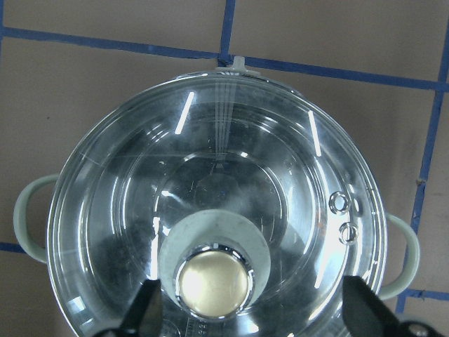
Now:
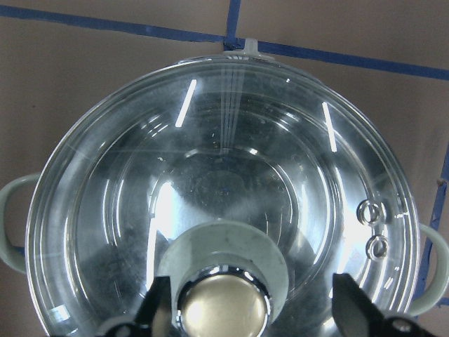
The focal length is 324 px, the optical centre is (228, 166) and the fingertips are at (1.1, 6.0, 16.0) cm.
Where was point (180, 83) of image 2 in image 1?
[178, 95]
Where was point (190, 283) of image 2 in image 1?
[185, 258]
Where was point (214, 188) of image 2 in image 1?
[210, 188]
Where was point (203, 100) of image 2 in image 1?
[199, 109]
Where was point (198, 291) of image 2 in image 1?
[192, 264]
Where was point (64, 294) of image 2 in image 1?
[80, 286]
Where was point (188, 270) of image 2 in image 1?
[184, 250]
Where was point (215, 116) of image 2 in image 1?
[210, 124]
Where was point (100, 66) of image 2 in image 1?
[108, 81]
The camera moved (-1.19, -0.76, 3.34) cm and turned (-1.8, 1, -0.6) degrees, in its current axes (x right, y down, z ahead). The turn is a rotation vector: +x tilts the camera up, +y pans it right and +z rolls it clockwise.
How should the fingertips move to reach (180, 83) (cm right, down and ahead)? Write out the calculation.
In image 1: (178, 95)
Lens distortion: small
Without the rotation = (178, 95) rotated by (1.8, -1, 0.6) degrees = (173, 83)
Parallax in x = 173 - 180 = -7 px, too small to triangulate
Depth ≈ 19.5 cm
Right of the camera = (x - centre x) · depth / focal length = (180 - 228) · 19.5 / 324 = -2.9 cm
Down from the camera = (y - centre y) · depth / focal length = (83 - 166) · 19.5 / 324 = -5.0 cm
From the fingertips = (right, down, depth) - fingertips = (-2.9, -5.0, 19.5) - (1.1, 6.0, 16.0) = (-4.0, -11.0, 3.5) cm
Between the fingers? no
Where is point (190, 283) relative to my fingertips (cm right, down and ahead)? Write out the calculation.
In image 1: (185, 258)
Lens distortion: small
Without the rotation = (185, 258) rotated by (1.8, -1, 0.6) degrees = (179, 247)
Parallax in y = 247 - 283 = -36 px
Pixels from centre = 247 - 166 = 81 px
Depth = (focal length · move down - pixels from centre · move ahead) / parallax = (324 · (-0.76) - 81 · 3.34) / (-36) = (-246.24 - 270.54) / (-36) = -516.78 / (-36) = 14.4 cm
Right of the camera = (x - centre x) · depth / focal length = (190 - 228) · 14.4 / 324 = -1.7 cm
Down from the camera = (y - centre y) · depth / focal length = (283 - 166) · 14.4 / 324 = 5.2 cm
From the fingertips = (right, down, depth) - fingertips = (-1.7, 5.2, 14.4) - (1.1, 6.0, 16.0) = (-2.8, -0.8, -1.6) cm
Between the fingers? maybe
